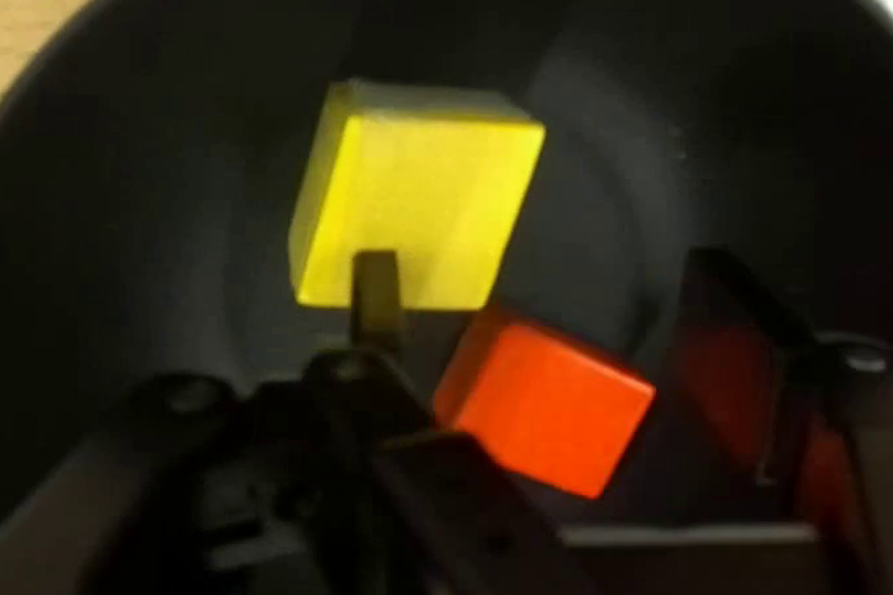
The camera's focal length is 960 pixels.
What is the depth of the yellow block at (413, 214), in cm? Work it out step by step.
True span ≈ 3.8 cm
Opposite edges: (406, 305), (424, 89)
Span in pixels = √((424 − 406)² + (305 − 89)²) = 217 px
Distance = focal length × true span / span in pixels = 960 × 3.8 / 217 = 16.8 cm
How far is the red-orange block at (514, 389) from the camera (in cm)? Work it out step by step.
True span ≈ 4.0 cm
Opposite edges: (453, 359), (625, 445)
Span in pixels = √((625 − 453)² + (445 − 359)²) = 192 px
Distance = focal length × true span / span in pixels = 960 × 4.0 / 192 = 20.0 cm
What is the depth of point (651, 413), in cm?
21.8
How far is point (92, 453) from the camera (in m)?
0.10
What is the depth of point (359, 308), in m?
0.14
